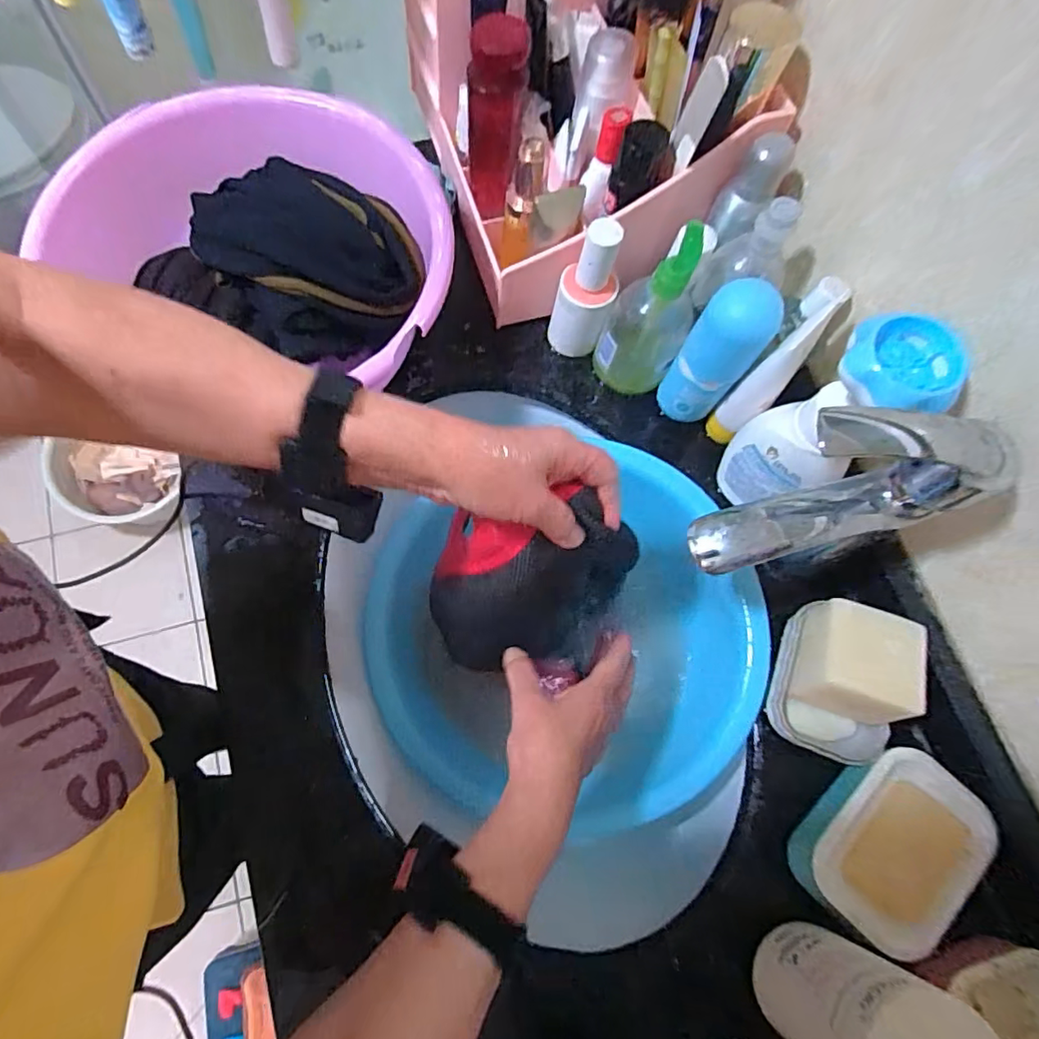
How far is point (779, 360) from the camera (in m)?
0.432
